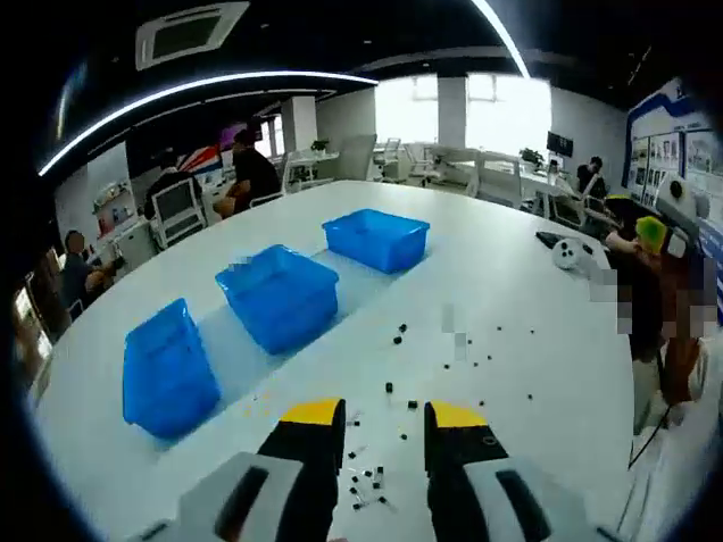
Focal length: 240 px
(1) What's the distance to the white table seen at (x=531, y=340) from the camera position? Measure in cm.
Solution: around 23.0 centimetres
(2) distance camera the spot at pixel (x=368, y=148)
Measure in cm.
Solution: around 134.7 centimetres
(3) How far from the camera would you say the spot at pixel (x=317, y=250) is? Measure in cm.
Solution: around 47.4 centimetres
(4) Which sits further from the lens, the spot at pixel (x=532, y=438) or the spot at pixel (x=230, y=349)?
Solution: the spot at pixel (x=230, y=349)
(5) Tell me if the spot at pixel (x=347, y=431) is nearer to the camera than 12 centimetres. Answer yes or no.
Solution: no
